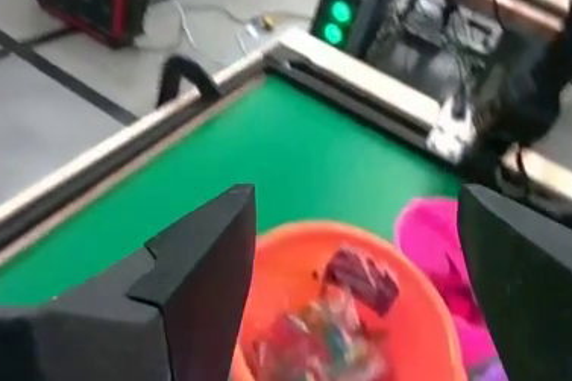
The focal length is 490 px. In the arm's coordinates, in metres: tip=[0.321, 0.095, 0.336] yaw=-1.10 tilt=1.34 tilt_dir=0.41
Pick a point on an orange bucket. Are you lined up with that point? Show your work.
Orange bucket: pixel (339, 311)
Where the gripper would land, going straight down: below the picture
Offset right in the picture ≈ 0.077 m
Offset up in the picture ≈ 0.160 m
Picture right, in the arm's axes = (cos(yaw), sin(yaw)) = (cos(-1.10), sin(-1.10)) = (0.454, -0.891)
Picture up, in the arm's axes = (-sin(yaw), cos(yaw)) = (0.891, 0.454)
Move = offset right × picture right + offset up × picture up = 0.077 × (0.454, -0.891) + 0.160 × (0.891, 0.454) = (0.178, 0.004) m
Target = tip + move = (0.321, 0.095) + (0.178, 0.004) = (0.499, 0.099) m
Length of the move = √(0.178² + 0.004²) = 0.178 m
Lined up (within 0.02 m)? 0.178 ≥ 0.02, so no
